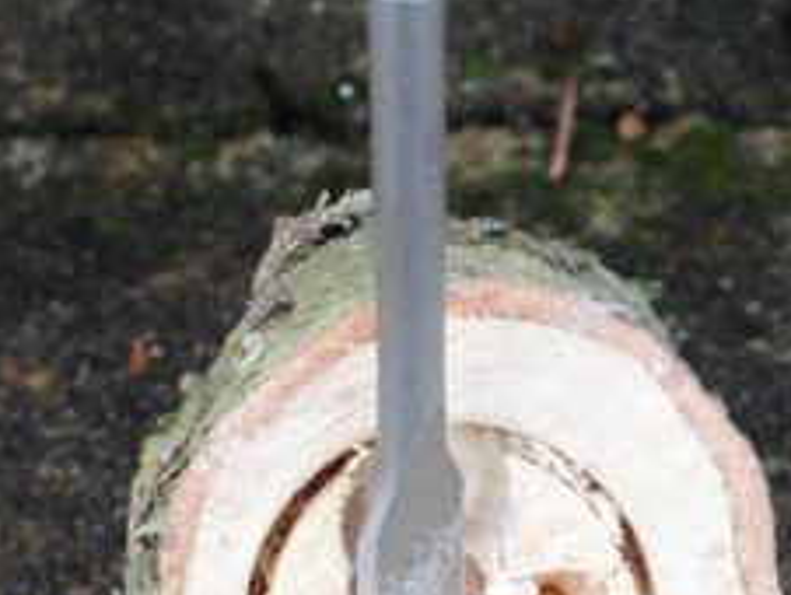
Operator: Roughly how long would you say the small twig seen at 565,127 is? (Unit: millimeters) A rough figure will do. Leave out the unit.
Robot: 18
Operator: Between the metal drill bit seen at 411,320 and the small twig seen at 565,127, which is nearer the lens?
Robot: metal drill bit
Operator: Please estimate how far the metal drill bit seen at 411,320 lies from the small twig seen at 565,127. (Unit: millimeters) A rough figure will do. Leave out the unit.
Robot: 192
